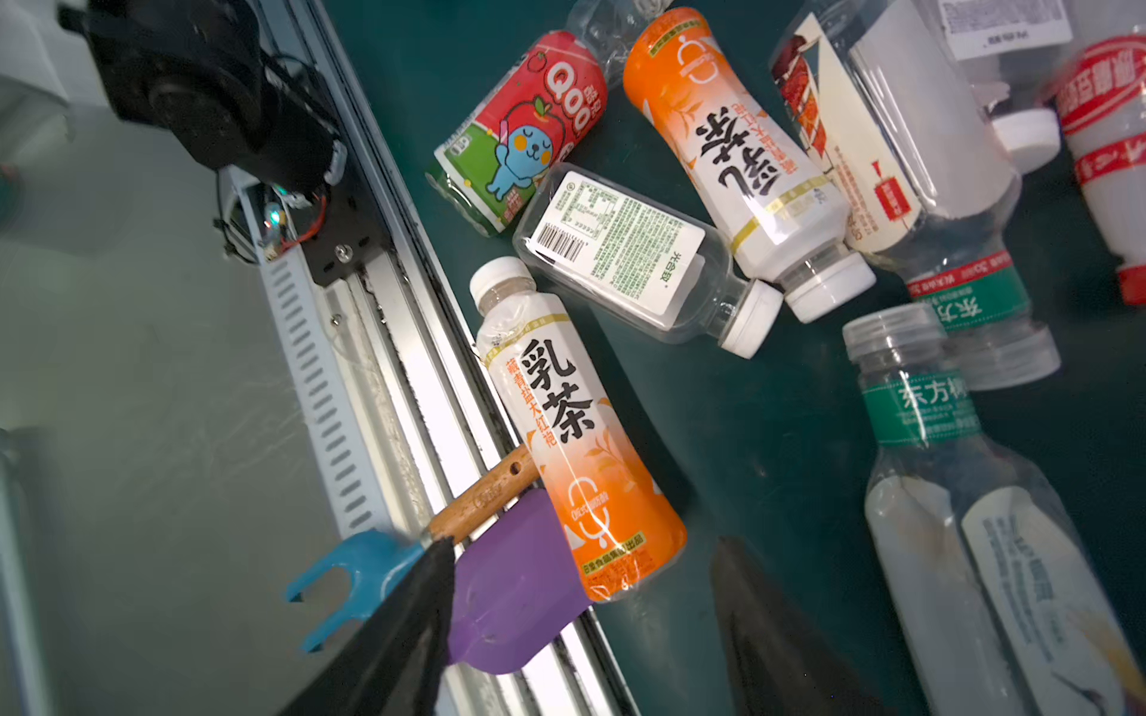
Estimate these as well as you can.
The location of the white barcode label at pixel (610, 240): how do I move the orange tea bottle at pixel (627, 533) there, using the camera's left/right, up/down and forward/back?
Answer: Left: 0.004 m, then up: 0.142 m, then forward: 0.047 m.
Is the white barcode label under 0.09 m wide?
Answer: Yep.
